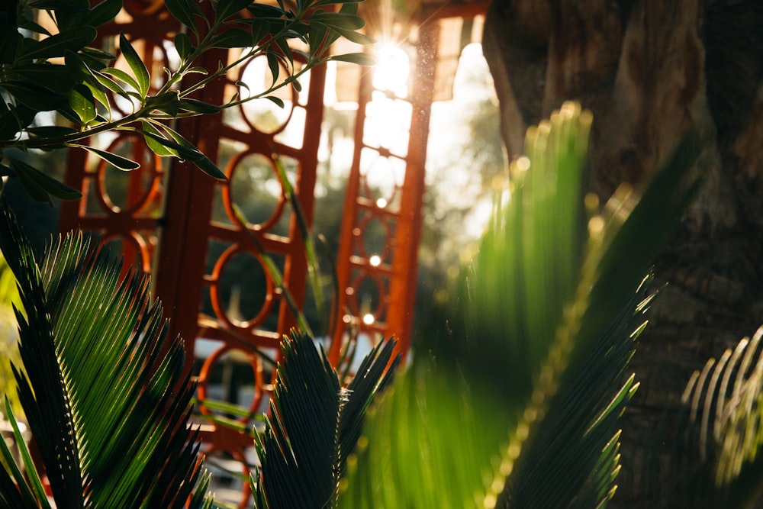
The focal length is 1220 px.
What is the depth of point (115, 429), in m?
1.259
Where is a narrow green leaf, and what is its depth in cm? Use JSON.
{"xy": [60, 43], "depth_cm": 112.2}
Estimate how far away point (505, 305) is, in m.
0.902
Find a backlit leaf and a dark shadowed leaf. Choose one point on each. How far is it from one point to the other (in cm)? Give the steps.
Backlit leaf: at (135, 66), depth ≈ 119.0 cm
Dark shadowed leaf: at (43, 182), depth ≈ 116.5 cm
Offset in the image plane ≈ 14.2 cm
Depth offset = 119.0 − 116.5 = 2.5 cm
Distance = √(offset in the image plane² + depth offset²) = √(14.2² + 2.5²) = 14.4 cm
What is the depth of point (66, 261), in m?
1.291
